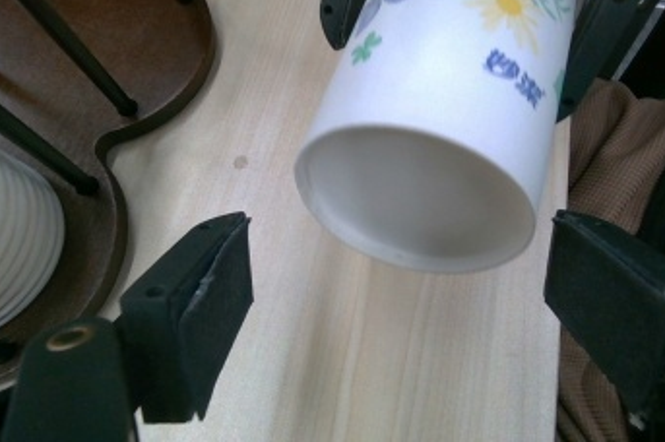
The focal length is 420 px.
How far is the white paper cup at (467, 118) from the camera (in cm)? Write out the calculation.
Real size ≈ 4.7 cm
Edge pixels: (326, 93), (551, 133)
Apparent size = √((551 - 326)² + (133 - 93)²) = 229 px
Depth = focal length · real size / apparent size = 420 · 4.7 / 229 = 8.6 cm
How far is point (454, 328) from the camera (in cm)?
17.3
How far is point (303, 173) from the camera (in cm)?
9.6
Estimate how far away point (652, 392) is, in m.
0.07
